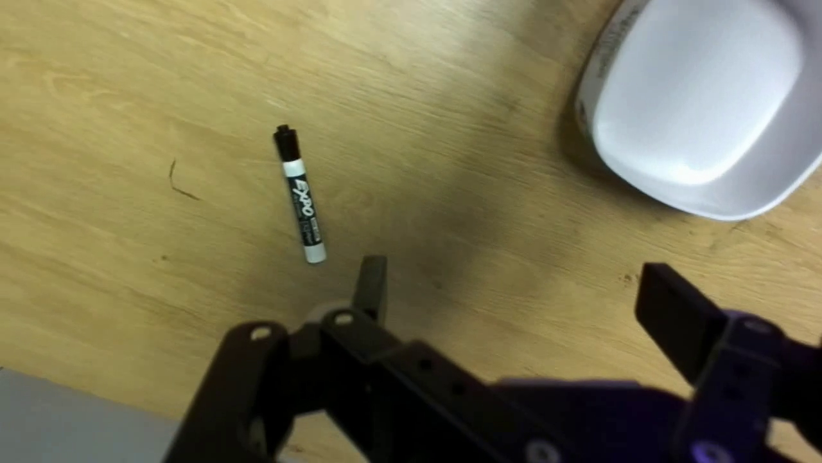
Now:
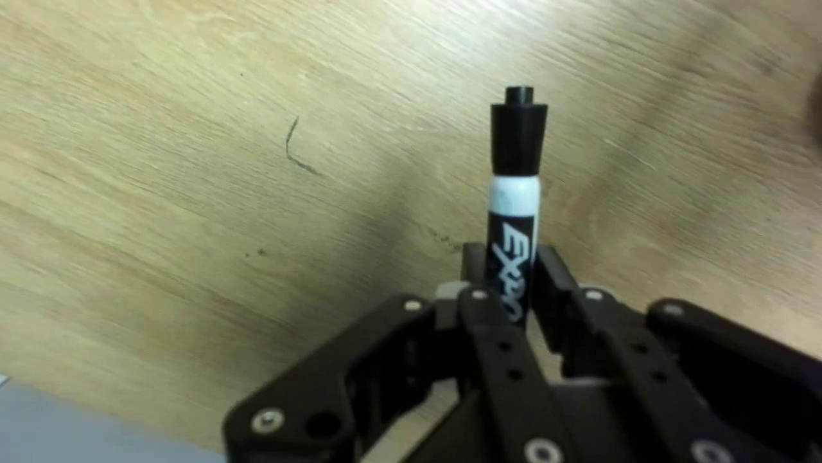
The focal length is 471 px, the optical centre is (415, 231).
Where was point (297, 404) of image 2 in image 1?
on the gripper
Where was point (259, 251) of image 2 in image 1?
[162, 257]
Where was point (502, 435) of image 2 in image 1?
on the gripper
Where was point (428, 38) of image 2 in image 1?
[260, 98]
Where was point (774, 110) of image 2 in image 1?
[524, 136]
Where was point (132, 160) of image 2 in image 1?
[58, 196]
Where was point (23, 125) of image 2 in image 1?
out of view
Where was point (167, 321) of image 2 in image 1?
[101, 313]
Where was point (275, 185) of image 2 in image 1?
[166, 208]
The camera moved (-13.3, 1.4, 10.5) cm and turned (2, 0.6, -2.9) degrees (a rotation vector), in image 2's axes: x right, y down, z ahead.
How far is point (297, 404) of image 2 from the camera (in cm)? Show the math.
Same point in image 1: it moves with the camera, so can't triangulate
Estimated depth ≈ 8.7 cm
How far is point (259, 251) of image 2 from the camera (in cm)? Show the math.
Same point in image 1: (162, 257)
Lens distortion: small
Without the rotation = (162, 257) rotated by (-2, -0.6, 2.9) degrees = (154, 261)
Shift in x = 154 − 259 = -105 px
Pixels from centre = 154 − 415 = -261 px
Depth = (focal length × move right − pixels from centre × move ahead) ÷ shift = (471 × (-13.3) − (-261) × 10.5) ÷ (-105) = (-6264.3 − (-2740.5)) ÷ (-105) = -3523.8 ÷ (-105) = 33.6 cm
